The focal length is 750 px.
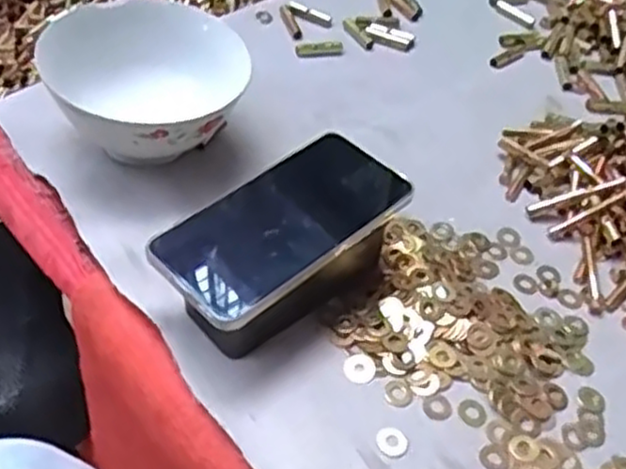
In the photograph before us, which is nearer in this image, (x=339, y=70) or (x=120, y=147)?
(x=120, y=147)

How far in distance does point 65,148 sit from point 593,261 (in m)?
0.387

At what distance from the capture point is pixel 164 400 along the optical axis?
1.420 feet

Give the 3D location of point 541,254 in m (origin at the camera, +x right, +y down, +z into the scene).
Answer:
(0.163, 0.014, 0.545)

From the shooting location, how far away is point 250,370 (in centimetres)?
44.7

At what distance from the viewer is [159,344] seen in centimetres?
44.6

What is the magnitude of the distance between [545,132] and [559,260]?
0.130 m

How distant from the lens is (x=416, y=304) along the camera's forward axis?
48.4cm

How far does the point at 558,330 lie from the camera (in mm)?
494

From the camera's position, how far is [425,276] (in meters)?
0.502

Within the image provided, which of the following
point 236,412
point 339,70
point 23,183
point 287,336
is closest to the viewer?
point 236,412

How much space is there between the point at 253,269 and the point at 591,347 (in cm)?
22.5

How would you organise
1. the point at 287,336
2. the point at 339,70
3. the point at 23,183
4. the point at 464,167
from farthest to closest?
the point at 339,70
the point at 464,167
the point at 23,183
the point at 287,336

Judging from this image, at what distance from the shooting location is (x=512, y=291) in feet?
1.684

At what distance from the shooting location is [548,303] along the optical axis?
20.12 inches

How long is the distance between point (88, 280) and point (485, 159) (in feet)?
1.056

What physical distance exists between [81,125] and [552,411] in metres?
0.352

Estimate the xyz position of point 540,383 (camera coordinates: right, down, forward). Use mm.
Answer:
(137, 89, 462)

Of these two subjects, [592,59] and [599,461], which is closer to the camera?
[599,461]

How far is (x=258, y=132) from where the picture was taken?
596 mm

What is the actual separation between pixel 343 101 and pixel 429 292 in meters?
0.210

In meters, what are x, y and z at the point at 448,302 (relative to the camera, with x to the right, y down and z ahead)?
(0.086, 0.043, 0.486)

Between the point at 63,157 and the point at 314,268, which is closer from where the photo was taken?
the point at 314,268
